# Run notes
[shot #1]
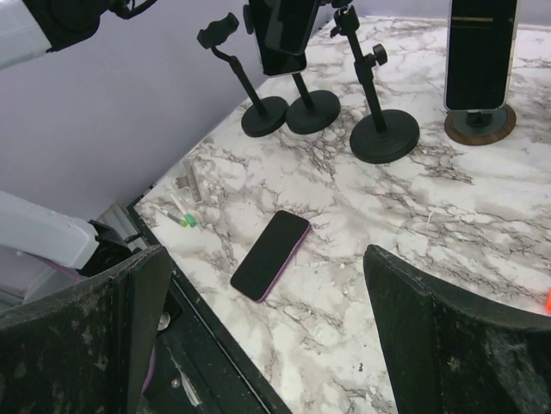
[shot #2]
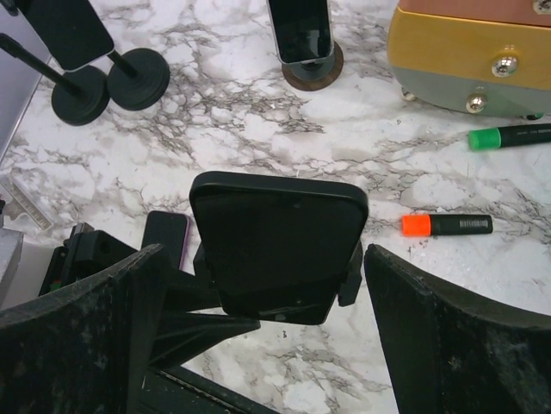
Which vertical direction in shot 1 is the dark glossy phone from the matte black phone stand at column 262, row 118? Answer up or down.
down
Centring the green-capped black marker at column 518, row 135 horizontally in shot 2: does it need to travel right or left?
left
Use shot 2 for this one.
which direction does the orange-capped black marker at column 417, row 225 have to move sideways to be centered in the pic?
left
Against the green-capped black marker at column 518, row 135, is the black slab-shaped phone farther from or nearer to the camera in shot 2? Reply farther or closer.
closer
